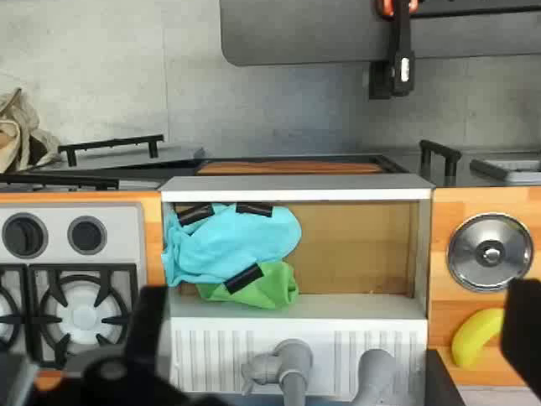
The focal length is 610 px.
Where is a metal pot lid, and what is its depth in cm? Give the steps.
Position in the image: (490, 247)
Endpoints: (447, 252), (533, 252)
Size in pixels = 533 - 447 = 86 px
Physical size ~ 9.7 cm
Depth = focal length * physical size / size in pixels = 610 * 9.7 / 86 = 68.8 cm
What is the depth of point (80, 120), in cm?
142.1
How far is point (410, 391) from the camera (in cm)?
77.7
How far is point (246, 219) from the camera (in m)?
0.83
